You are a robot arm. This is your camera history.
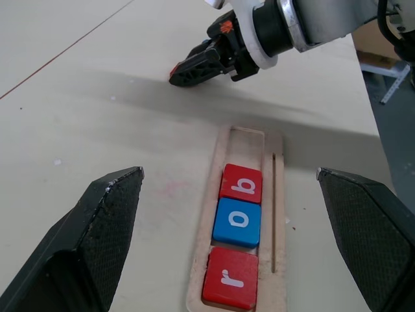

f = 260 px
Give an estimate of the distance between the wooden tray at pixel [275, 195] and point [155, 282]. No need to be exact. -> roughly 10 cm
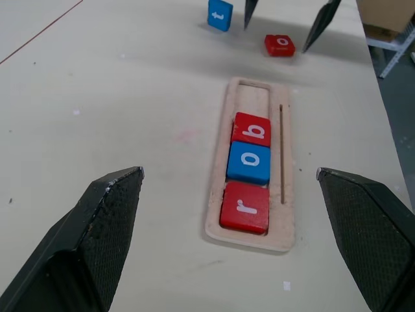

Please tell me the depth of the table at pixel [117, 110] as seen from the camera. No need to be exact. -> roughly 20 cm
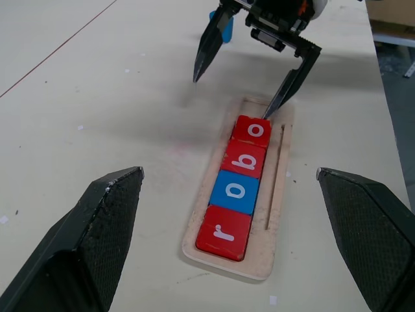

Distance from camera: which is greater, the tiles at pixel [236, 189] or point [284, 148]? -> point [284, 148]
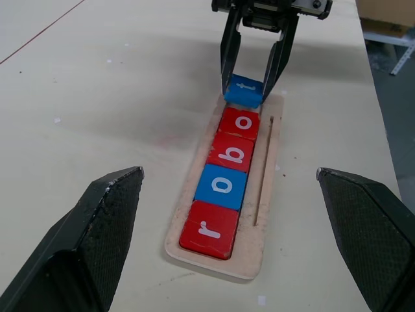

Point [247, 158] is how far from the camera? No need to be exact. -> roughly 18 cm
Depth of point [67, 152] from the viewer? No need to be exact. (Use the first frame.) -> roughly 19 cm
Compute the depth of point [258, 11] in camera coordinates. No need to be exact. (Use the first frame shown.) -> roughly 20 cm
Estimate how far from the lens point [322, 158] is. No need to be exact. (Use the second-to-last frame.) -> roughly 20 cm
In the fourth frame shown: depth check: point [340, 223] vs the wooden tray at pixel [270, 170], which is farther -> the wooden tray at pixel [270, 170]
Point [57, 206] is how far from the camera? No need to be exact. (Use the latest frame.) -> roughly 15 cm
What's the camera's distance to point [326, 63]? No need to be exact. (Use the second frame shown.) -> roughly 29 cm
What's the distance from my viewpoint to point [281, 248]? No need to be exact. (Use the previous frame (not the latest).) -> roughly 16 cm
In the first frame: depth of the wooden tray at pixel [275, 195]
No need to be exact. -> roughly 19 cm
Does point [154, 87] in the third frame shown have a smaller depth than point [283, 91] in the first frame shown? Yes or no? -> yes
